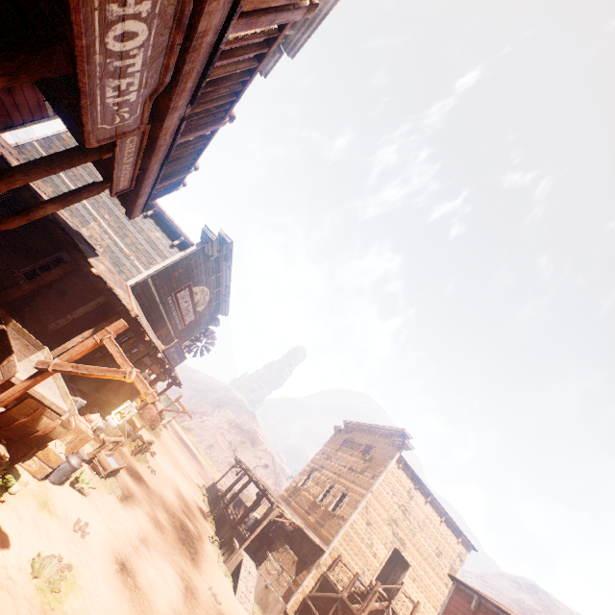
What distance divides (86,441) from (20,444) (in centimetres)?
207

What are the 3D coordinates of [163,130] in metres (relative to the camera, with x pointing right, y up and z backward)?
(-1.35, 1.66, -2.88)

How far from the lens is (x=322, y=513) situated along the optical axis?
66.3 feet

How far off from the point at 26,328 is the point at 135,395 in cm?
769

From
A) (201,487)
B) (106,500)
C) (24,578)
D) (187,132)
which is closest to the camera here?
(187,132)

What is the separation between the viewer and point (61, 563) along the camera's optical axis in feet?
19.1

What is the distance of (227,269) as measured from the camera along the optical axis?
1602 centimetres

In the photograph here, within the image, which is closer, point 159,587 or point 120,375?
point 120,375

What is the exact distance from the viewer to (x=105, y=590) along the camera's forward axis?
20.8 feet

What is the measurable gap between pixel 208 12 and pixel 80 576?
8965 millimetres

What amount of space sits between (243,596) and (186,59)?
1888 centimetres

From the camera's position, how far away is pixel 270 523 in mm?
24422

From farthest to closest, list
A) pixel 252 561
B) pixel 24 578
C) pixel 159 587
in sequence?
pixel 252 561 → pixel 159 587 → pixel 24 578

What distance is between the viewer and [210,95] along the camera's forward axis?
10.5 feet

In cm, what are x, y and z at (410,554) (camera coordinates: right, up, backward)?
(631, -1511, -1878)

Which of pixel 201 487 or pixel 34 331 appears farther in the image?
pixel 201 487

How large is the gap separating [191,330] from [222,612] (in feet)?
45.5

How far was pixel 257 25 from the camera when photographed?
2328 mm

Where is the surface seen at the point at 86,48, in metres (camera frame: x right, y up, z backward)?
(-1.09, 1.28, -1.52)

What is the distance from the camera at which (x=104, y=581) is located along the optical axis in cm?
650

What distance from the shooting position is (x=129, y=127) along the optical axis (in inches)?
99.0

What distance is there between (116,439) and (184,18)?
1265 cm

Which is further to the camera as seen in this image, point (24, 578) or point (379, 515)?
point (379, 515)
